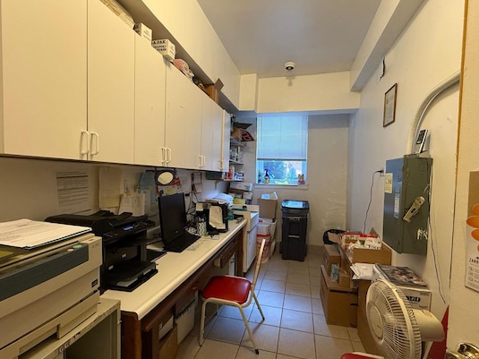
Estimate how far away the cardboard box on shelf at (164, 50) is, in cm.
155.3
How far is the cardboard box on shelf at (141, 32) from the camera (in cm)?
138.5
